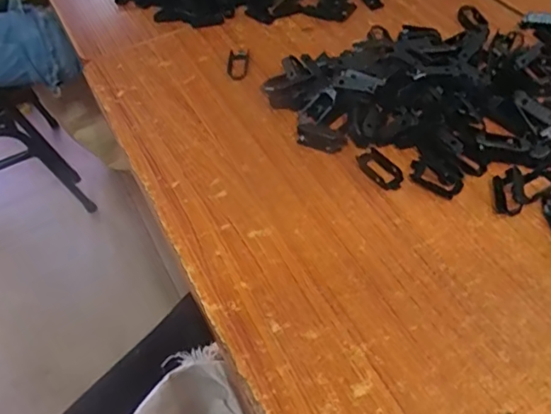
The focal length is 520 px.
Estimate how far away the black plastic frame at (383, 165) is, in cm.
49.1
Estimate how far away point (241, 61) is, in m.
0.61
